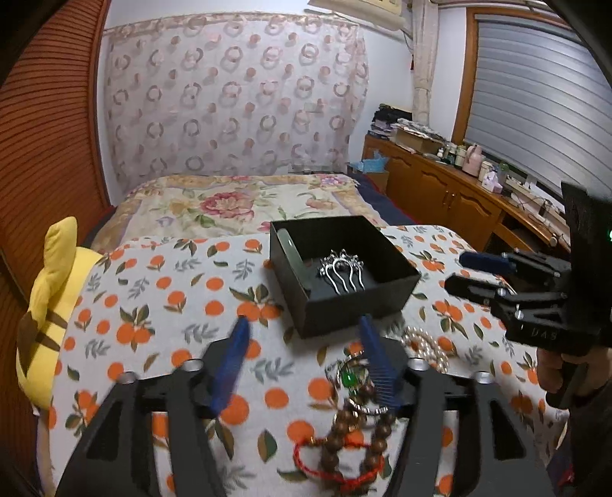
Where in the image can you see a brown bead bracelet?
[359, 432]

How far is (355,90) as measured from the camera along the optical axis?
169.9cm

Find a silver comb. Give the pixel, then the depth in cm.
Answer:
(342, 269), 29.4 cm

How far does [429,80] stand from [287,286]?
236.1 centimetres

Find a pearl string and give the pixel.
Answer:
(427, 346)

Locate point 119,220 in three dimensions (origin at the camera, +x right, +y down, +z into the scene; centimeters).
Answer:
(-77.4, -16.5, 74.3)

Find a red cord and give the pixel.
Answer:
(350, 483)

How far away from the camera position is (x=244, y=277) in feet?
0.896

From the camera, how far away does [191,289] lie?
246 millimetres

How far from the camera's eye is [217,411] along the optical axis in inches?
2.33

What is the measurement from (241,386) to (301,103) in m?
2.107

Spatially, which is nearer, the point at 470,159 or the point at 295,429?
the point at 295,429

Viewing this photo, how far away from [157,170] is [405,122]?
2.105m

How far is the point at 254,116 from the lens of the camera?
166.8 centimetres

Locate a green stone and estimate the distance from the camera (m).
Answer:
(349,378), 0.187 m

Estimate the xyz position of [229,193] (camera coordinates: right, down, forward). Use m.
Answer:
(-0.389, -0.342, 1.122)

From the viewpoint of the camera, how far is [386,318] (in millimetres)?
246

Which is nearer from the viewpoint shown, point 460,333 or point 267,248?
point 460,333

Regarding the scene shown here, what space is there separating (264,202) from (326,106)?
1.340m

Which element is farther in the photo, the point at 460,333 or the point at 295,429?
the point at 460,333

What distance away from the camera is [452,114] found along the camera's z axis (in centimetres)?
144.4

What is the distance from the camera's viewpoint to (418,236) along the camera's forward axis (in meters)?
0.408
